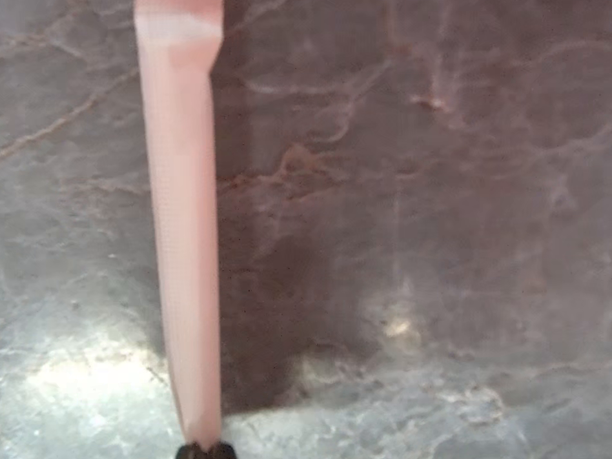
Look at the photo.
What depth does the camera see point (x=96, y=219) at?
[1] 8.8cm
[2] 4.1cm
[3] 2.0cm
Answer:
[1] 8.8cm
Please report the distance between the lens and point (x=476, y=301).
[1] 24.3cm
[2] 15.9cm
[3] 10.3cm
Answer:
[3] 10.3cm
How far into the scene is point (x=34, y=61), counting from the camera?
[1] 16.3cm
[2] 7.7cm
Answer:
[2] 7.7cm
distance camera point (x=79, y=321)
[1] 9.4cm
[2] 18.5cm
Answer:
[1] 9.4cm
